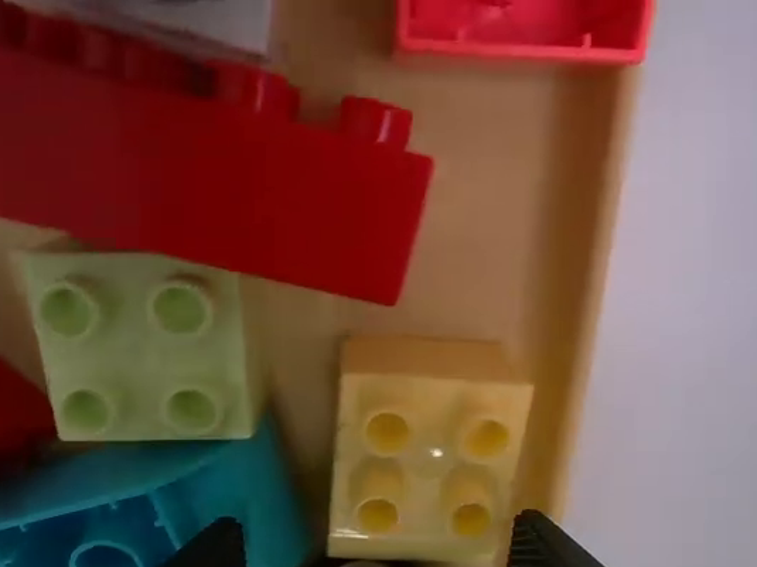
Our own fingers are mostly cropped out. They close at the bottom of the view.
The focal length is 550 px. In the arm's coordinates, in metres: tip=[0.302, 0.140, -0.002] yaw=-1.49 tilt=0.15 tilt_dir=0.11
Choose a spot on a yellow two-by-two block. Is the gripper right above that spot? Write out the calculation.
Yellow two-by-two block: at (430, 450)
Going straight down, the gripper lands at: (380, 530)
Offset right in the image ≈ 0.008 m
Offset up in the image ≈ 0.015 m
Image right, in the arm's axes = (cos(yaw), sin(yaw)) = (cos(-1.49), sin(-1.49)) = (0.081, -0.997)
Image up, in the arm's axes = (-sin(yaw), cos(yaw)) = (0.997, 0.081)
Move = offset right * image right + offset up * image up = 0.008 * (0.081, -0.997) + 0.015 * (0.997, 0.081) = (0.016, -0.007) m
Goal = tip + move = (0.302, 0.140) + (0.016, -0.007) = (0.318, 0.133) m
Distance to move = sqrt(0.016^2 + (-0.007)^2) = 0.017 m
Lined up (within 0.02 m)? 0.017 < 0.02, so yes
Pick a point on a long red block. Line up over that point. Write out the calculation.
Long red block: at (195, 157)
Going straight down, the gripper lands at: (380, 530)
Offset right in the image ≈ -0.022 m
Offset up in the image ≈ 0.063 m
Image right, in the arm's axes = (cos(yaw), sin(yaw)) = (cos(-1.49), sin(-1.49)) = (0.081, -0.997)
Image up, in the arm's axes = (-sin(yaw), cos(yaw)) = (0.997, 0.081)
Move = offset right * image right + offset up * image up = -0.022 * (0.081, -0.997) + 0.063 * (0.997, 0.081) = (0.061, 0.027) m
Goal = tip + move = (0.302, 0.140) + (0.061, 0.027) = (0.363, 0.167) m
Distance to move = sqrt(0.061^2 + 0.027^2) = 0.067 m
Lined up to begin with (within 0.02 m)? 0.067 >= 0.02, so no
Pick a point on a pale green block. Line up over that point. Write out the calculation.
Pale green block: at (139, 342)
Going straight down, the gripper lands at: (380, 530)
Offset right in the image ≈ -0.037 m
Offset up in the image ≈ 0.036 m
Image right, in the arm's axes = (cos(yaw), sin(yaw)) = (cos(-1.49), sin(-1.49)) = (0.081, -0.997)
Image up, in the arm's axes = (-sin(yaw), cos(yaw)) = (0.997, 0.081)
Move = offset right * image right + offset up * image up = -0.037 * (0.081, -0.997) + 0.036 * (0.997, 0.081) = (0.033, 0.040) m
Goal = tip + move = (0.302, 0.140) + (0.033, 0.040) = (0.335, 0.180) m
Distance to move = sqrt(0.033^2 + 0.040^2) = 0.052 m
Lined up to begin with (within 0.02 m)? 0.052 >= 0.02, so no
